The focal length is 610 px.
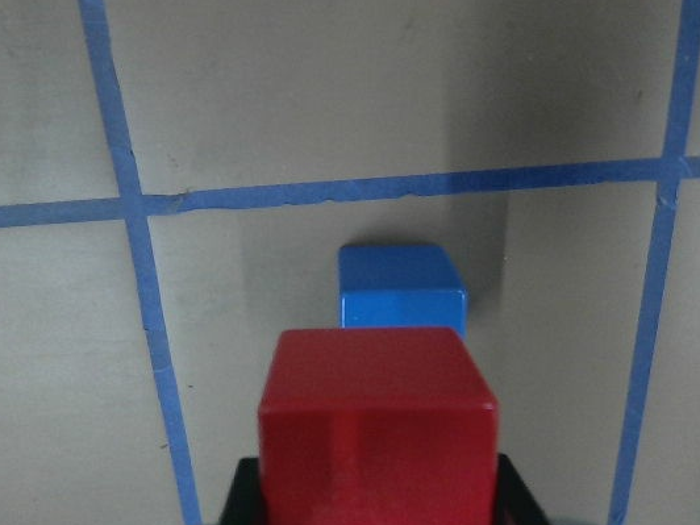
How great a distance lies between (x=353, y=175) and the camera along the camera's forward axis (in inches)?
10.52

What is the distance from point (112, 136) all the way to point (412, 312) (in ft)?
0.48

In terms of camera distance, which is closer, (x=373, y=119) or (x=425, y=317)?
(x=425, y=317)

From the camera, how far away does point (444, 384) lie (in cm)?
13.8

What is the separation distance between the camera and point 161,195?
266 millimetres

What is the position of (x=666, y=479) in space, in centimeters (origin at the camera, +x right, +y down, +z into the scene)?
(17.2, 11.9, 33.8)

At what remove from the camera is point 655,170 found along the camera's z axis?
0.27m

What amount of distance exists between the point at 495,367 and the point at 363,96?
14.8 centimetres

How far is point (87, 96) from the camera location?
249mm

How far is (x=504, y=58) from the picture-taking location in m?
0.25

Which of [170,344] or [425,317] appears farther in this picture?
[170,344]

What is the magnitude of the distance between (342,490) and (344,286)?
0.376 ft

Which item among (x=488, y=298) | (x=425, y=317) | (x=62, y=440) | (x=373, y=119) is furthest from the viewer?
(x=62, y=440)

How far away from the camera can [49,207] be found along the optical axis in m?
0.27

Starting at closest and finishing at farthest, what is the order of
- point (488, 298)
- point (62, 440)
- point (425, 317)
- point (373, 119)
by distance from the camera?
point (425, 317) → point (373, 119) → point (488, 298) → point (62, 440)

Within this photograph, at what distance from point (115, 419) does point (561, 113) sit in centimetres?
25.8

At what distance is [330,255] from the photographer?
0.28 metres

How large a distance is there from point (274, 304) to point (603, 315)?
0.16m

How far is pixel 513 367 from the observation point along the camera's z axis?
0.31 m

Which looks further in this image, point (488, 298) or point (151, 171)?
point (488, 298)

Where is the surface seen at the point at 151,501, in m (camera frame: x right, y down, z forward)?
(-0.108, 0.131, 0.329)

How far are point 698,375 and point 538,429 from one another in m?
0.08

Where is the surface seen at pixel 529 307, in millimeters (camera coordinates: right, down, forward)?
(85, 21, 295)
